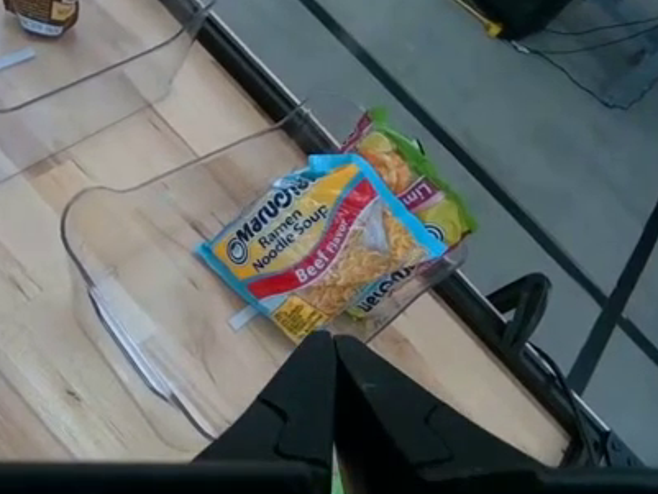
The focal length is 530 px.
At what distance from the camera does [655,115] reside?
3111mm

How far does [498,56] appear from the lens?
264.9cm

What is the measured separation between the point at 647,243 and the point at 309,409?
2.77m

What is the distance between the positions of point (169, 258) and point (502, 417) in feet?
1.06

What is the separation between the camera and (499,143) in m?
2.32

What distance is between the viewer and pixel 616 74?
3.08 metres

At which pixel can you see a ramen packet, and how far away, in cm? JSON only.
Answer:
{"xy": [324, 248], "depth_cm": 37.1}

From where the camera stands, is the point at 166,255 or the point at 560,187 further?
the point at 560,187

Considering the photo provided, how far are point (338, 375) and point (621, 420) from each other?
2106 millimetres

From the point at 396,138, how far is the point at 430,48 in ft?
7.30

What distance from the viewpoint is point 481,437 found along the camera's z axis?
0.215 feet

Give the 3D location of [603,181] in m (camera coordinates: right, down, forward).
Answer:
(1.239, -0.296, 2.537)

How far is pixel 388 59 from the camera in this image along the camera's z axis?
2255 mm

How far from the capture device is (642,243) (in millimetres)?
2439

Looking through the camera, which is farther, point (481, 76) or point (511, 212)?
point (481, 76)

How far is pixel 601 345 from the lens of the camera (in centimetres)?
199.7

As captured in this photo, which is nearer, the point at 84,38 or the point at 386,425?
the point at 386,425

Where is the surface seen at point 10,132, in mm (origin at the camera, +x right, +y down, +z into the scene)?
(-205, -74, 327)
